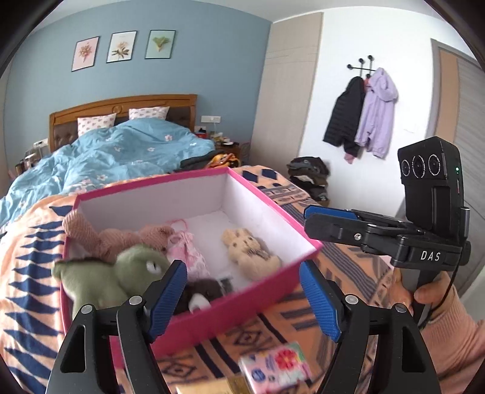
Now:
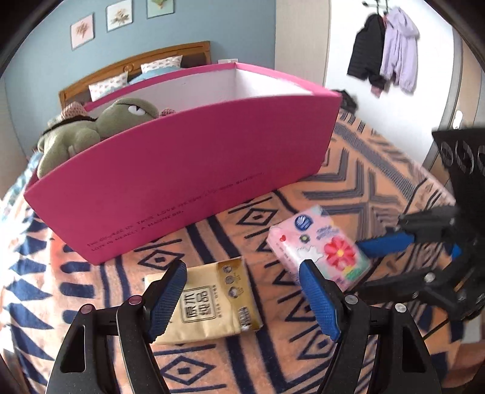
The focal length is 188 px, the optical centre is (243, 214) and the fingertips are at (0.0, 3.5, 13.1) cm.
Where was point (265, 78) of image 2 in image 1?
[255, 200]
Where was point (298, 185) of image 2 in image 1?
[277, 307]
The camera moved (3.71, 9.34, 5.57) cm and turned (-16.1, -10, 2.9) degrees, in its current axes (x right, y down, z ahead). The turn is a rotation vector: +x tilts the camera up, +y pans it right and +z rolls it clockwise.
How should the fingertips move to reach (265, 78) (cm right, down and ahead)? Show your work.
In image 1: (255, 200)
Lens distortion: too large to triangulate
Estimated depth: about 22.8 cm
Right of the camera: about 3.3 cm
Down from the camera: about -20.4 cm
From the fingertips = (right, down, depth) - fingertips = (3.3, -20.4, 22.8) - (0.0, 3.5, 13.1) = (3.3, -23.9, 9.7) cm
Would closing now pinch that exact spot? no
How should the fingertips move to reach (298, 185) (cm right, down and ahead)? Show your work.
In image 1: (277, 307)
Lens distortion: too large to triangulate
Estimated depth: about 20.8 cm
Right of the camera = (x - centre x) * depth / focal length = (298 - 243) * 20.8 / 188 = 6.1 cm
Down from the camera = (y - centre y) * depth / focal length = (185 - 214) * 20.8 / 188 = -3.2 cm
From the fingertips = (right, down, depth) - fingertips = (6.1, -3.2, 20.8) - (0.0, 3.5, 13.1) = (6.1, -6.7, 7.7) cm
Would closing now pinch that exact spot? no
